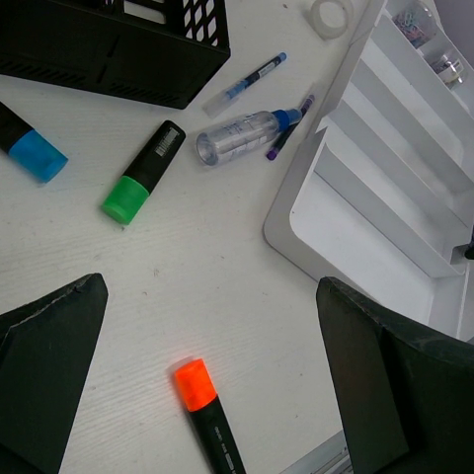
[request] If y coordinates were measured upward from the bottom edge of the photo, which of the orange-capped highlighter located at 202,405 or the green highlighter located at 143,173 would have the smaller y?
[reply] the orange-capped highlighter
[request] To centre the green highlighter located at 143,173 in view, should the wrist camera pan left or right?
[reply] left
